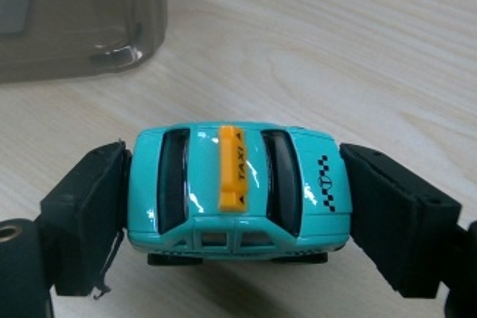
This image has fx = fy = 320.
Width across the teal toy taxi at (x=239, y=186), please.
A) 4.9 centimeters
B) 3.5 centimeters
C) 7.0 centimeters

B) 3.5 centimeters

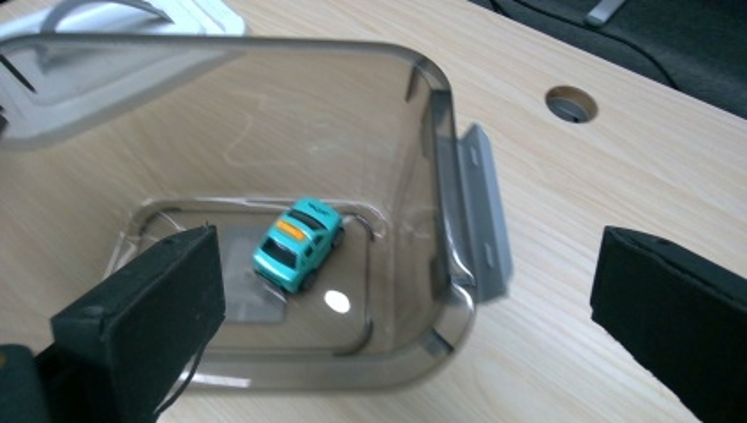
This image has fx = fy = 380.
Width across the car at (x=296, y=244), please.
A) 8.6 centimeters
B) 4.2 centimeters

B) 4.2 centimeters

